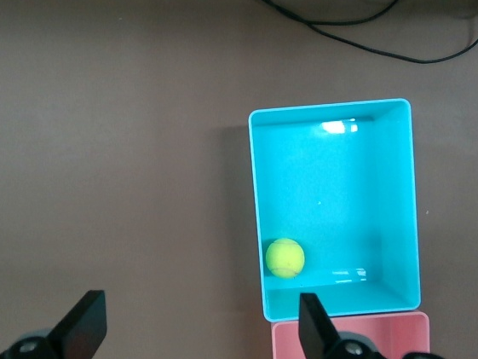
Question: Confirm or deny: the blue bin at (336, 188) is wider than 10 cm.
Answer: Yes

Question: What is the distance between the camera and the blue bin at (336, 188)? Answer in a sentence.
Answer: From the viewpoint of this photo, the blue bin at (336, 188) is 589 mm away.

